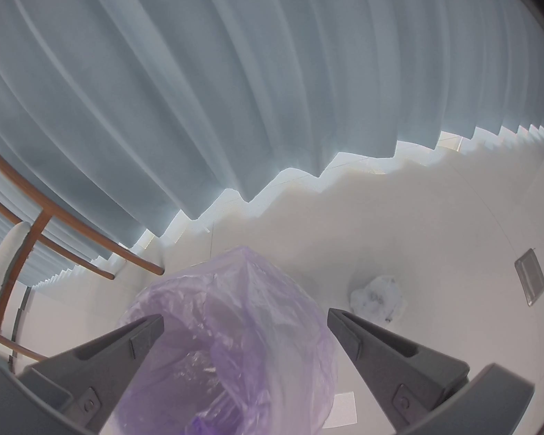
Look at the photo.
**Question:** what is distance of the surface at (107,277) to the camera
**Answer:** Looks like 21.7 inches.

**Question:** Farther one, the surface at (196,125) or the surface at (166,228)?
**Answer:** The surface at (166,228) is more distant.

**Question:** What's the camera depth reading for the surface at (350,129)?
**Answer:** The camera is 18.6 inches from the surface at (350,129).

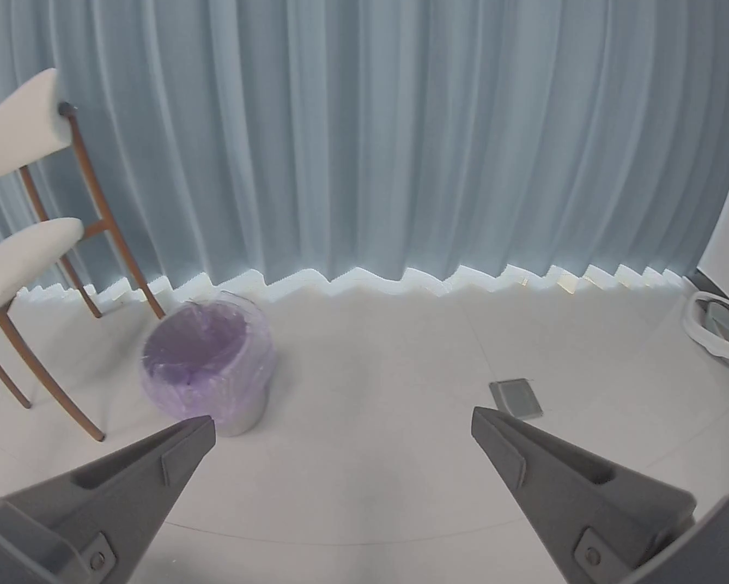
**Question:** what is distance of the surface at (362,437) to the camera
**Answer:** Looks like 22.1 inches.

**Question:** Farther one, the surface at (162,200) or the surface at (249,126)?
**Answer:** The surface at (162,200) is more distant.

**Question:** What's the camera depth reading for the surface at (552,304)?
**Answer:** The camera is 33.1 inches from the surface at (552,304).

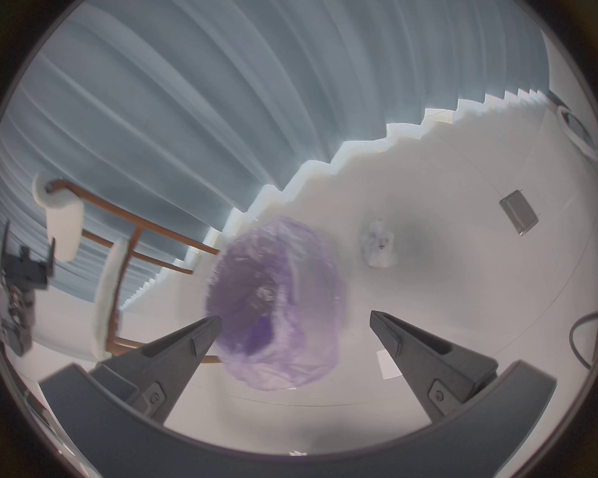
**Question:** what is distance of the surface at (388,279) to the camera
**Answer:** Looks like 13.9 inches.

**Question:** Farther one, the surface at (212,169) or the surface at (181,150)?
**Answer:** The surface at (212,169) is more distant.

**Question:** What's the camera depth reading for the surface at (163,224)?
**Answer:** The camera is 24.9 inches from the surface at (163,224).

